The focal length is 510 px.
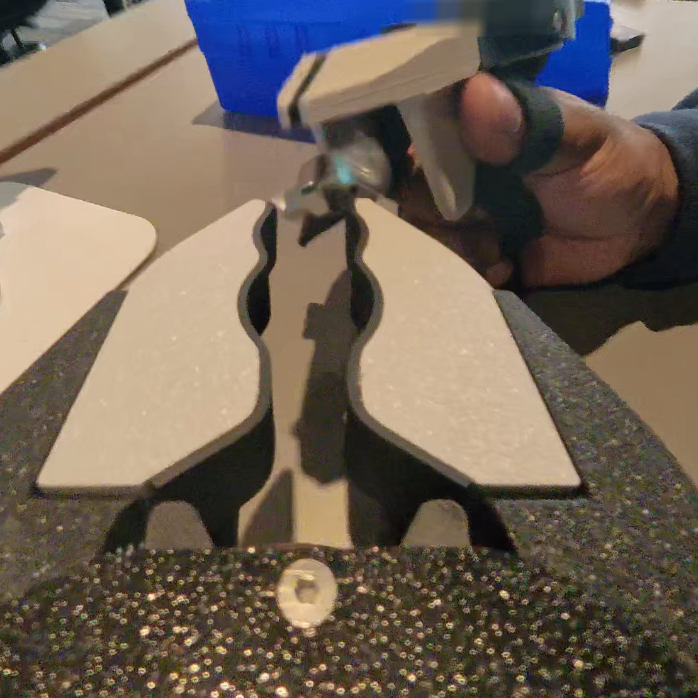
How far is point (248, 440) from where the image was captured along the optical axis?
7.3 centimetres

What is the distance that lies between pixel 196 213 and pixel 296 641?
0.970 ft

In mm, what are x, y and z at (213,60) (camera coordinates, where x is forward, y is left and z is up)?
(347, 104, 223)

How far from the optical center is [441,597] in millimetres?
55

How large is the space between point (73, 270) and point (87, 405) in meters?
0.24

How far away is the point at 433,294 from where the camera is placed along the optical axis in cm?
9.4

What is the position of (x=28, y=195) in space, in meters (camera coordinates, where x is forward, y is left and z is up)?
(0.318, 0.220, 0.107)

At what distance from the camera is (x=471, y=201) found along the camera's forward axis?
0.16 m

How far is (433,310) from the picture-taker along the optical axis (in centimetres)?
9.1

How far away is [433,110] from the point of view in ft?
0.45

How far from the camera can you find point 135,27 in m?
0.53

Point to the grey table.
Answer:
[689, 464]

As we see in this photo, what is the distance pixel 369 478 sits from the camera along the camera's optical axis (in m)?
0.08

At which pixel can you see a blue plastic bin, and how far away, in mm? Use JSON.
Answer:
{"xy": [277, 38], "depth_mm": 315}
